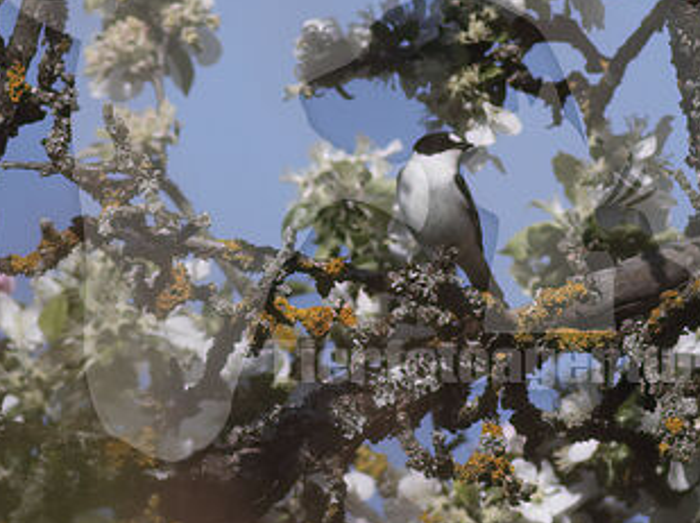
The bird width in centimetres? Answer in a sentence. -> I'd estimate 4.9 cm.
Length of the bird in centimetres? Tell me briefly. -> Roughly 12.0 cm.
